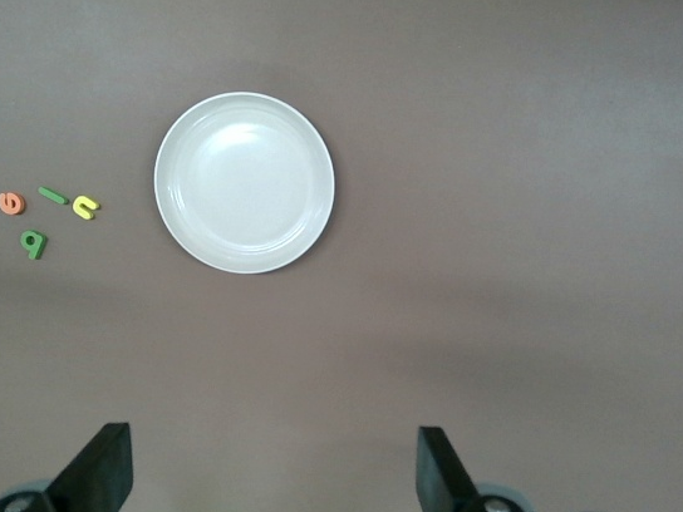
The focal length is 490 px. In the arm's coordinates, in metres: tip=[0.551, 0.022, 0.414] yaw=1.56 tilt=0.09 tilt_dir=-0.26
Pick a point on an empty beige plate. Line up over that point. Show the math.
Empty beige plate: at (242, 182)
Spot straight below the gripper: (305, 242)
Gap right in the picture ~ -0.070 m
Gap up in the picture ~ 0.068 m
Picture right, in the arm's axes = (cos(yaw), sin(yaw)) = (cos(1.56), sin(1.56)) = (0.011, 1.000)
Picture up, in the arm's axes = (-sin(yaw), cos(yaw)) = (-1.000, 0.011)
Move = gap right * picture right + gap up * picture up = -0.070 * (0.011, 1.000) + 0.068 * (-1.000, 0.011) = (-0.069, -0.069) m
Target = tip + move = (0.551, 0.022) + (-0.069, -0.069) = (0.482, -0.047) m
Length of the move = sqrt((-0.069)**2 + (-0.069)**2) = 0.098 m
Lined up to begin with (within 0.02 m)? 0.098 >= 0.02, so no
